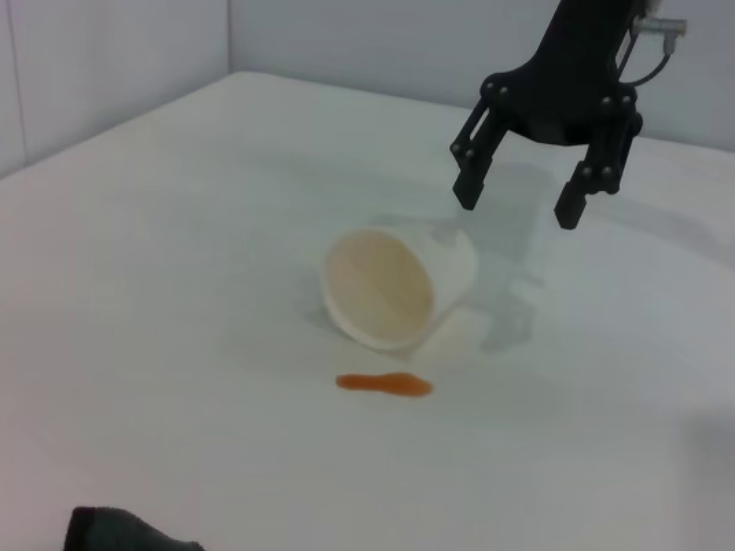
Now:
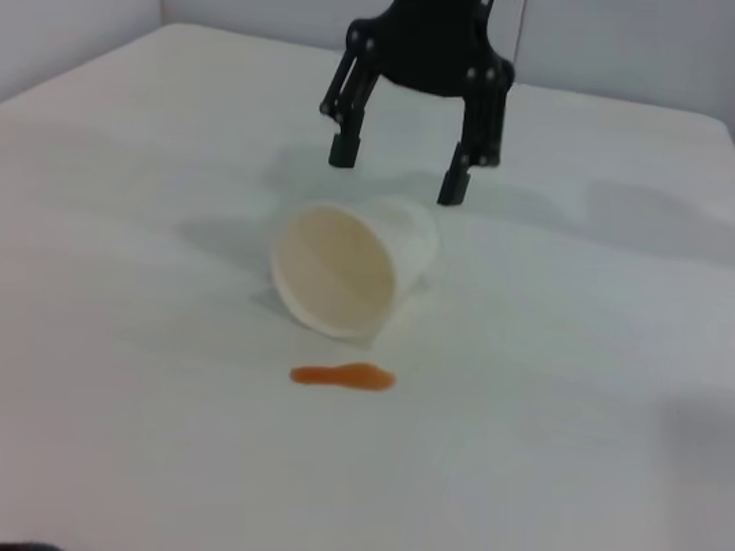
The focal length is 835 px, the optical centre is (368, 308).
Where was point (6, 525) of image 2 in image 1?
[84, 496]
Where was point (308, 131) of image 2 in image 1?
[362, 168]
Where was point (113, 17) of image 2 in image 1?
[187, 65]
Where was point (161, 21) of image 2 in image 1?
[228, 69]
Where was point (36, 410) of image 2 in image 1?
[112, 403]
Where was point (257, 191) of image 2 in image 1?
[313, 221]
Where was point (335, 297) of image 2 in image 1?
[380, 313]
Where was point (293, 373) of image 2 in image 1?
[338, 379]
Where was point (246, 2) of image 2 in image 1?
[309, 51]
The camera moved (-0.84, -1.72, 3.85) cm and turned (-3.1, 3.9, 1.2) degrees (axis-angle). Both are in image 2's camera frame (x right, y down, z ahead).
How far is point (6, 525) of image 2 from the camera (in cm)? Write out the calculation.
Same point in image 1: (84, 496)
Lens distortion: small
Corrected for the turn = (84, 496) rotated by (3.1, -3.9, -1.2) degrees = (26, 460)
Parallax in y = 460 - 525 = -65 px
Pixels from centre = 460 - 308 = 152 px
Depth = (focal length · move down - pixels from centre · move ahead) / parallax = (835 · (-1.72) - 152 · 3.85) / (-65) = (-1436.2 - 585.2) / (-65) = -2021.4 / (-65) = 31.1 cm
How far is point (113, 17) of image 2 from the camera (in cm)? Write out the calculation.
Same point in image 1: (187, 65)
Lens distortion: small
Corrected for the turn = (187, 65) rotated by (3.1, -3.9, -1.2) degrees = (117, 15)
Parallax in x = 117 - 113 = 4 px, too small to triangulate
Depth by eye ≈ 79.5 cm
